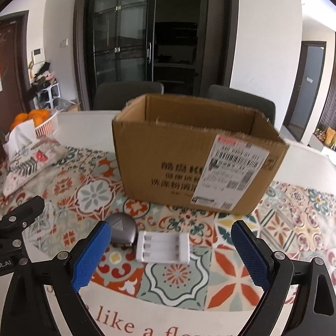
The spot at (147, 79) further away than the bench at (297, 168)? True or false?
true
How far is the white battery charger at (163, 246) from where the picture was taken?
about 215 mm
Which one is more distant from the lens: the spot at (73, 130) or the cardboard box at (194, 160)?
the spot at (73, 130)
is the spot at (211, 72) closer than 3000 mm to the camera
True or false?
true
